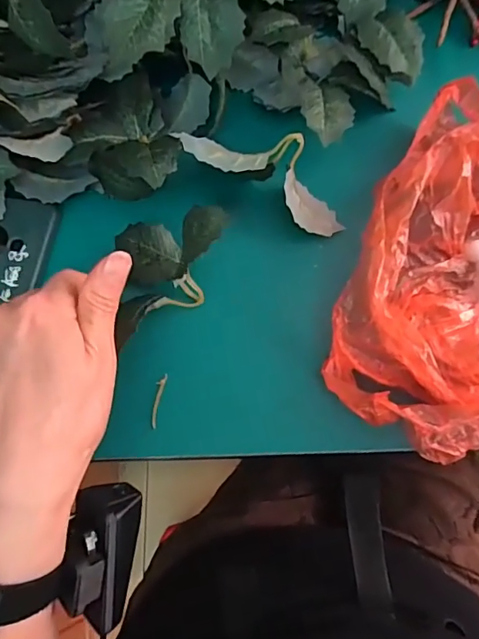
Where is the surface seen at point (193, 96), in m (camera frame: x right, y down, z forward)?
(-0.034, -0.165, 0.355)

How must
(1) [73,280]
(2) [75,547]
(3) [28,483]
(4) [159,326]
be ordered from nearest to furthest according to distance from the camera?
(3) [28,483] < (2) [75,547] < (1) [73,280] < (4) [159,326]

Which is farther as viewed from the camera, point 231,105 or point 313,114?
point 231,105

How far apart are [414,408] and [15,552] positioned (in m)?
0.212

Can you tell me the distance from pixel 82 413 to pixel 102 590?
9.5 centimetres

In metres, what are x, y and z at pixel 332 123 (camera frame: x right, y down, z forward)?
(0.062, -0.132, 0.322)

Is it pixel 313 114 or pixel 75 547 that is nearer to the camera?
pixel 75 547

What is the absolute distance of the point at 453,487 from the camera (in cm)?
42.1

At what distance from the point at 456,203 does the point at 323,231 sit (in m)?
0.086

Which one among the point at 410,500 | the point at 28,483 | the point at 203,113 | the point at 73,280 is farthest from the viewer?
the point at 410,500

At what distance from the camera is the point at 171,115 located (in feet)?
1.209

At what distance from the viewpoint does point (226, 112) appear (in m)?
0.362

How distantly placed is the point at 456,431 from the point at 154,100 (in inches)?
11.41

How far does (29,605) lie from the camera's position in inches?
8.54

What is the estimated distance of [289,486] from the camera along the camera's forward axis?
45.7cm

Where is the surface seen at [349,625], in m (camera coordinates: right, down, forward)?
(0.062, 0.173, 0.270)

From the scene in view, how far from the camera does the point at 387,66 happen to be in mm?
338

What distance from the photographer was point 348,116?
32.7 centimetres

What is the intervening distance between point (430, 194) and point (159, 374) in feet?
0.682

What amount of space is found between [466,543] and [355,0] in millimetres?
440

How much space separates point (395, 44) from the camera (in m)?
0.339

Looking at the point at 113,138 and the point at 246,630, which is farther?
the point at 113,138

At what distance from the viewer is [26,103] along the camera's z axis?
29.1cm
